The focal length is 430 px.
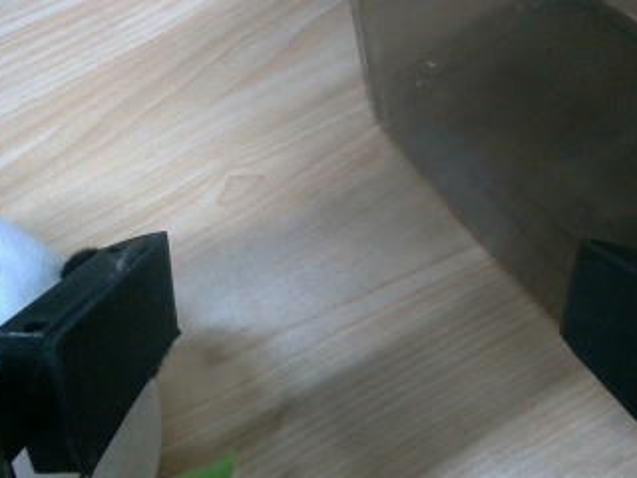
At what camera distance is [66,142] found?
20.3 cm

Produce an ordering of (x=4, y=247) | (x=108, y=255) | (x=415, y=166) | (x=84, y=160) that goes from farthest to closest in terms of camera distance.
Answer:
(x=84, y=160) > (x=415, y=166) > (x=4, y=247) > (x=108, y=255)

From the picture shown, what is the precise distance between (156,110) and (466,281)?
15.7 centimetres

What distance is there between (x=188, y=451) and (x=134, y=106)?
0.503 ft

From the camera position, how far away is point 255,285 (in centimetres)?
16.2

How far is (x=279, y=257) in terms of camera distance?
16.5 centimetres

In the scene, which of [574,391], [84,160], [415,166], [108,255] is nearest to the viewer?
[108,255]

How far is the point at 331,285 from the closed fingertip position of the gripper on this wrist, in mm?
47

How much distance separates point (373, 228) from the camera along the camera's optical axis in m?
0.165

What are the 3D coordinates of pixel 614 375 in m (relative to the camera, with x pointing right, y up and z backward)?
(0.055, -0.025, -0.078)

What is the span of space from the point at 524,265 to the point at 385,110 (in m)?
0.082

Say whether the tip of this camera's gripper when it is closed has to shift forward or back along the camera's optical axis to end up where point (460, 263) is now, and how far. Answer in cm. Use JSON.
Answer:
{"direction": "forward", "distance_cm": 4.2}

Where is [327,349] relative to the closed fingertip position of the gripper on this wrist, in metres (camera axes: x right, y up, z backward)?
(-0.009, -0.031, -0.036)

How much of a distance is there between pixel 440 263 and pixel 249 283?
0.071m

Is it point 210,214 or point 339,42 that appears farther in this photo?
point 339,42

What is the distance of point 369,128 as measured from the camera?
0.183m

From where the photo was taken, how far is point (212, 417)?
5.74 inches

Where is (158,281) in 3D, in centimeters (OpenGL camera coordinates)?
(-3.3, -0.9, -8.9)

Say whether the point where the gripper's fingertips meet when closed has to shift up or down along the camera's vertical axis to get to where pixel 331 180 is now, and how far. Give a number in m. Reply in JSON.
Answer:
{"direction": "up", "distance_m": 0.031}

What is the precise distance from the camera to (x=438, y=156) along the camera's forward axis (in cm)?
16.4

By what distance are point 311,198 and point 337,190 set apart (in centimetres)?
1.1

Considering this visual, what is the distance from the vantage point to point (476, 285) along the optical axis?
0.496 ft

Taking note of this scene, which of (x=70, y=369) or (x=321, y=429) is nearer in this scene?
(x=70, y=369)

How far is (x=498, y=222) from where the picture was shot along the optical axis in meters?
0.152

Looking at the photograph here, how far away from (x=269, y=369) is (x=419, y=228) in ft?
0.245

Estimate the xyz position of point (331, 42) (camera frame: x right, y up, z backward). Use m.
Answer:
(0.006, 0.094, -0.206)
